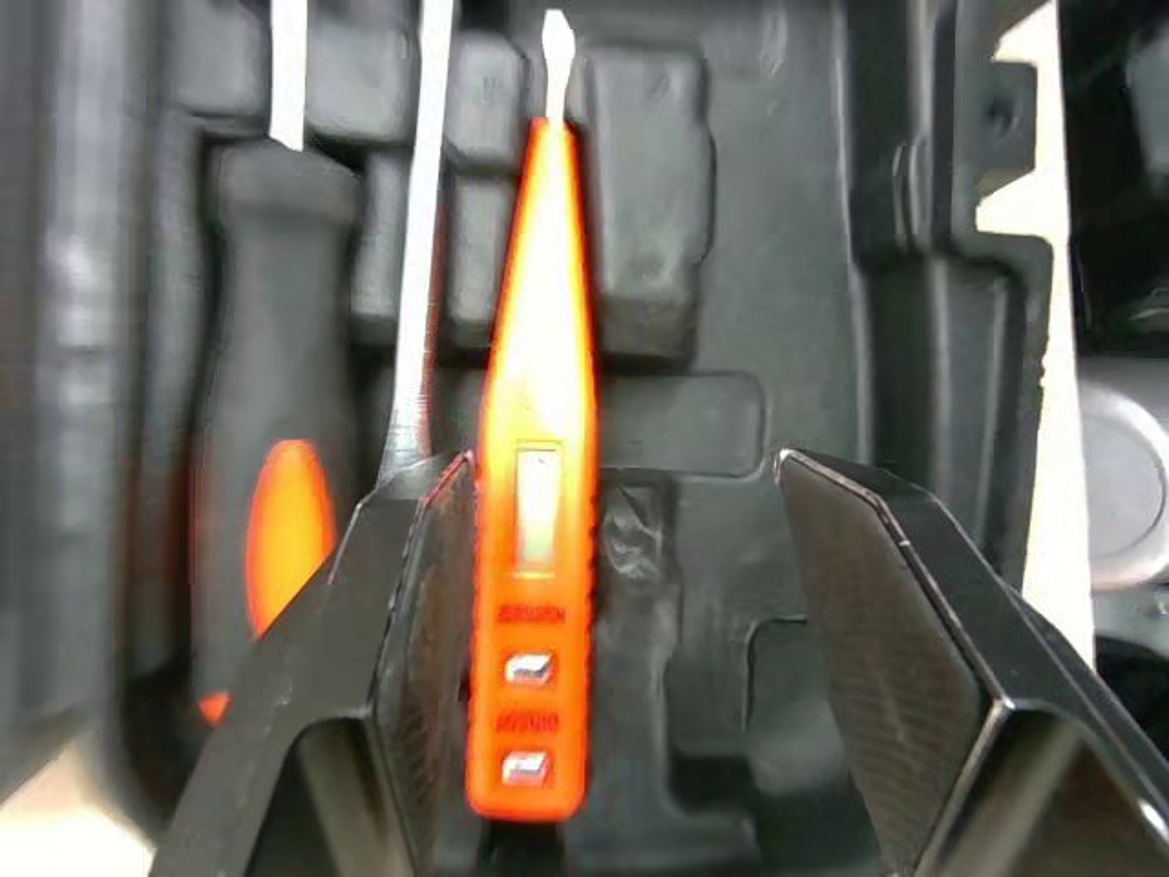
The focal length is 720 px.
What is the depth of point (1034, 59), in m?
0.132
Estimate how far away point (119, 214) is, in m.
0.115
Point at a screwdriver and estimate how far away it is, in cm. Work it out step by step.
Pixel: (537, 424)
Edges: (483, 414), (596, 418)
Apparent size = sqrt((596 - 483)^2 + (418 - 414)^2) = 113 px
Physical size ≈ 1.8 cm
Distance = focal length * physical size / apparent size = 720 * 1.8 / 113 = 11.5 cm
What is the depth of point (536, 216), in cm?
11.8
